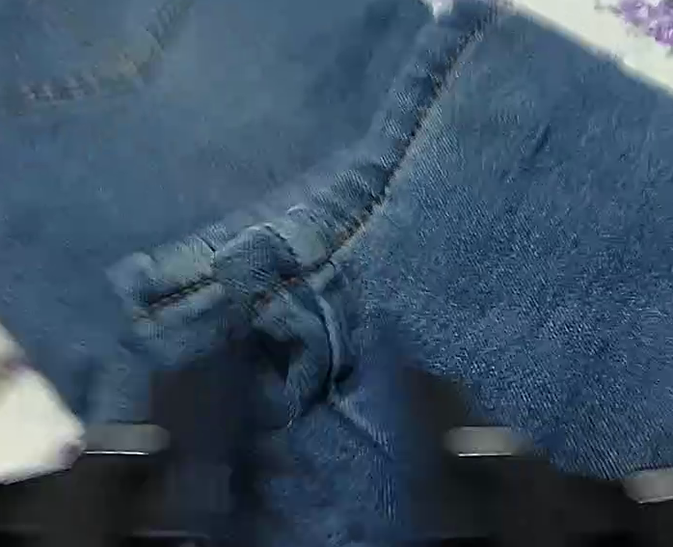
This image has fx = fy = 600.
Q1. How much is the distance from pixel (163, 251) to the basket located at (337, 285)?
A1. can't see any basket

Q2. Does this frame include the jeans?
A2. yes

